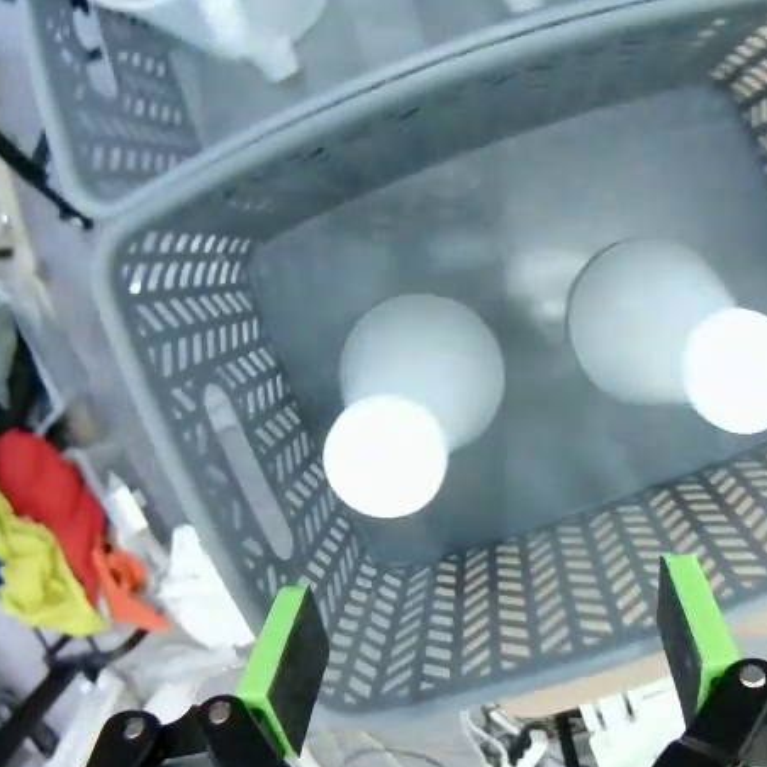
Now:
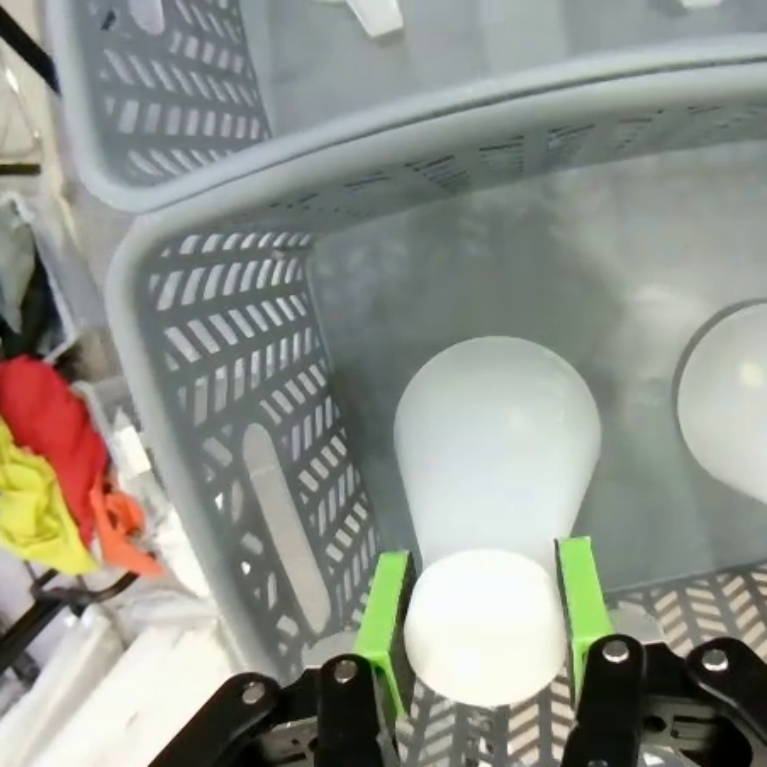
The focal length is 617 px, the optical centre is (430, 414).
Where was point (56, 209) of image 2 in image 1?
[32, 288]
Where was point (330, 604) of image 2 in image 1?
[293, 541]
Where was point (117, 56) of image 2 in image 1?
[86, 115]
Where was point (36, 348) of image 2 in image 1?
[26, 421]
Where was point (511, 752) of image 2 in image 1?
[466, 654]
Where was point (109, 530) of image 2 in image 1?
[114, 588]
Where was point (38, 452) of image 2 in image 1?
[37, 519]
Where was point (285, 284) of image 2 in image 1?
[232, 283]
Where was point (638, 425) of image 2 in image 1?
[543, 363]
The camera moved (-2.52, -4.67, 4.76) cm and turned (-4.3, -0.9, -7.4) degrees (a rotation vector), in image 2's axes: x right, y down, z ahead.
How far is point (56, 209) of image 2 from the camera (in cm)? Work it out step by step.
Match in image 1: (32, 288)
Lens distortion: too large to triangulate
Depth ≈ 119.8 cm
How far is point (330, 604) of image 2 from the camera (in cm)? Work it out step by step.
Match in image 1: (293, 541)
Lens distortion: too large to triangulate
Depth ≈ 23.6 cm
